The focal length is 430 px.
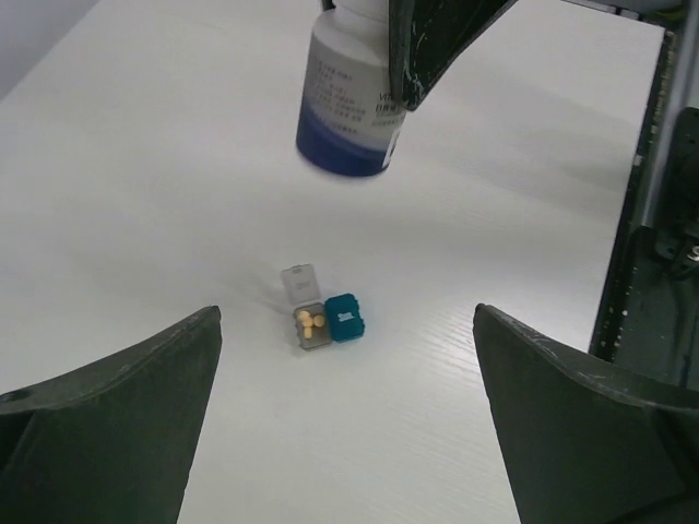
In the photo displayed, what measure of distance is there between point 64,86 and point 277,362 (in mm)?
430

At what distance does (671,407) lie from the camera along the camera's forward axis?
2.37 inches

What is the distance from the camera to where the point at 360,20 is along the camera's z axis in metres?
0.161

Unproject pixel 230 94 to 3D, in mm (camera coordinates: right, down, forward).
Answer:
(-143, -201, 498)

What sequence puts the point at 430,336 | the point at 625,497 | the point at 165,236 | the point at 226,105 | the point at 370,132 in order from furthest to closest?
the point at 226,105 > the point at 165,236 > the point at 430,336 > the point at 370,132 > the point at 625,497

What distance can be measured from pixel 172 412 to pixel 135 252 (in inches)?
14.12

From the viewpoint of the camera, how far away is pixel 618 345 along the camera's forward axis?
38.0cm

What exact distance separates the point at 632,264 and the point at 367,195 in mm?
268

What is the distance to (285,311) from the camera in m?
0.398

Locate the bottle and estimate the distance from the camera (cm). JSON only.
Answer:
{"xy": [348, 104], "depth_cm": 17.9}

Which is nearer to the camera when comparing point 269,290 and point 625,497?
point 625,497

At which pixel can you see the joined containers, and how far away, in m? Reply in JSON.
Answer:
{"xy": [326, 322], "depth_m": 0.382}

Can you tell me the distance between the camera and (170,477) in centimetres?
11.0

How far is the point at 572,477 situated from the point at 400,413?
0.294 metres

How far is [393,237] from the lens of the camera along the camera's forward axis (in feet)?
1.394

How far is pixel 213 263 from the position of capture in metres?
0.417

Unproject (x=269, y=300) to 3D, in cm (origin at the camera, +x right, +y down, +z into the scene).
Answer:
(-7.9, 3.3, 40.2)

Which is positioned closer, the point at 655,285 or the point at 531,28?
the point at 655,285

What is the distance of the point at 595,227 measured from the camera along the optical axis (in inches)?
16.82
